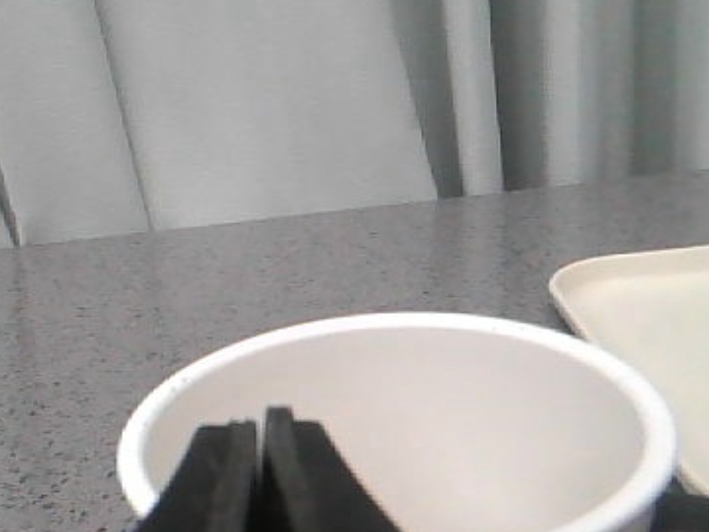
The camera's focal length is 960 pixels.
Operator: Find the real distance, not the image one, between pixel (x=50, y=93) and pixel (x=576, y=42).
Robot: 33.2 cm
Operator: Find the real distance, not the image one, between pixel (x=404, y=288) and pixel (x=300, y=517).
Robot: 39.8 cm
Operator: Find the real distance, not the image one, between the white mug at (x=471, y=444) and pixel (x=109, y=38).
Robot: 46.5 cm
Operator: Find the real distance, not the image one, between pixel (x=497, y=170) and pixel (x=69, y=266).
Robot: 28.7 cm
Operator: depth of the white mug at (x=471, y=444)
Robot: 21.3 cm
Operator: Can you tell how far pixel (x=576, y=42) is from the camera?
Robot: 63.1 cm
